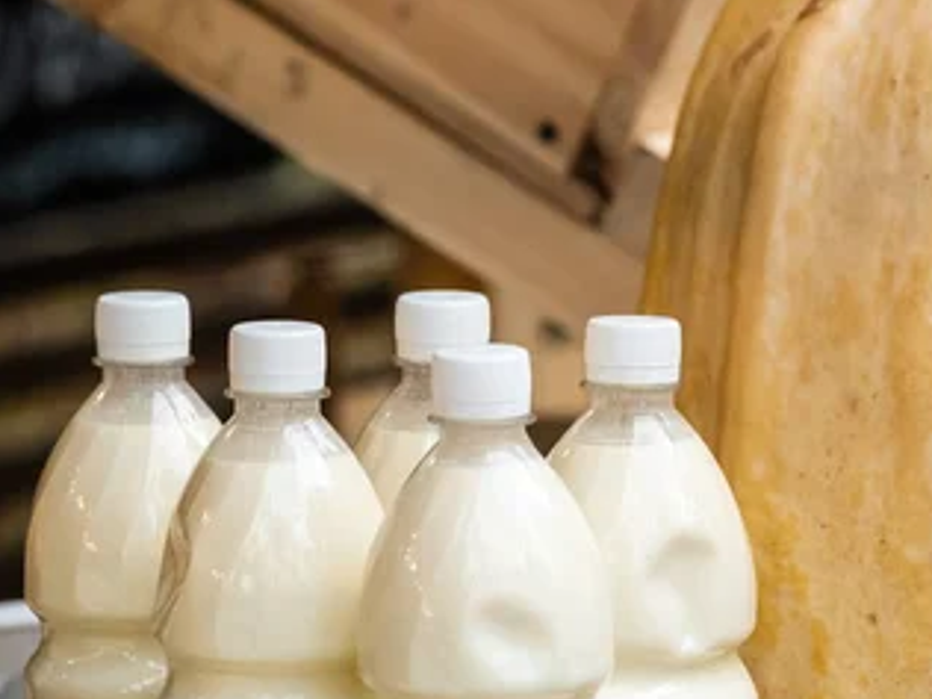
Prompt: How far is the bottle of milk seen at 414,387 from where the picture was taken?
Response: roughly 1.22 m

